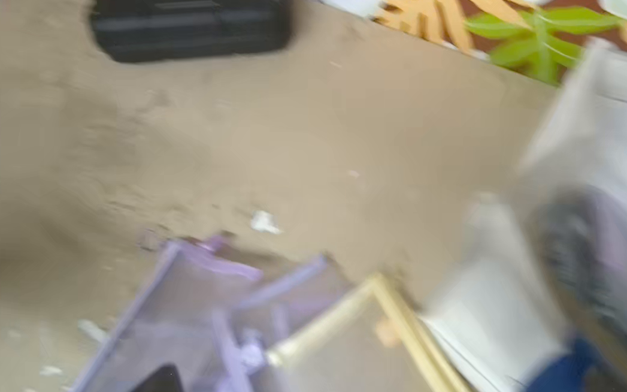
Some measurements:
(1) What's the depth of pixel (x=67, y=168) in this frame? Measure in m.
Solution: 0.514 m
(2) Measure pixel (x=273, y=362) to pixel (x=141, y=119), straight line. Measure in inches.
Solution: 13.2 in
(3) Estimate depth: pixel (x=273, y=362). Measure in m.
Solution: 0.352 m
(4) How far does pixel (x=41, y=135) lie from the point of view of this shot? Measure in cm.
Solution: 54.2 cm
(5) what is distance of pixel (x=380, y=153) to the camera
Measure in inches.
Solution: 18.5 in
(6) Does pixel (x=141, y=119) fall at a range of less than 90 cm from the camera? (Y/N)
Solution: Y
